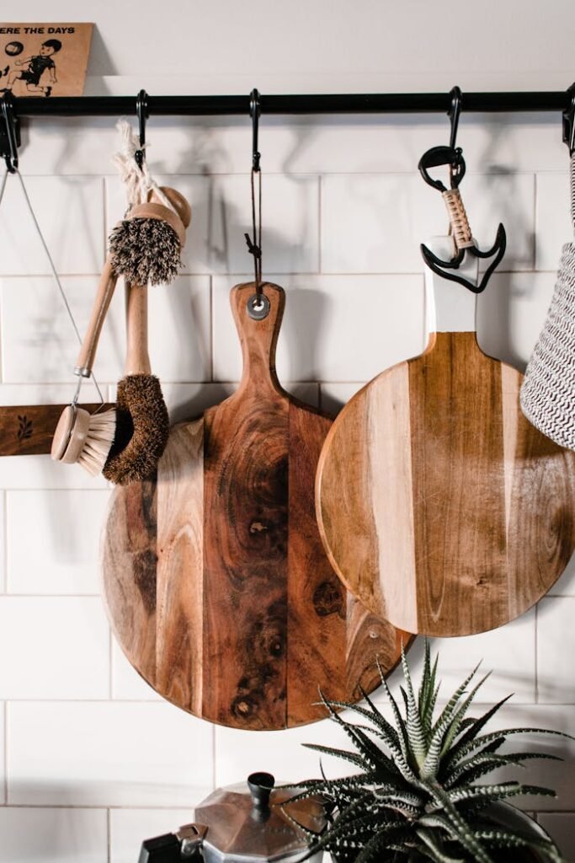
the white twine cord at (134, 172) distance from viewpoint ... 973 mm
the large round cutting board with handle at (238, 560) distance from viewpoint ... 1016 mm
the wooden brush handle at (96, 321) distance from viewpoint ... 965 mm
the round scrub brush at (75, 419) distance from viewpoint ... 931 mm
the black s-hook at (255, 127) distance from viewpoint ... 969 mm
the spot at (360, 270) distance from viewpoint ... 1039 mm
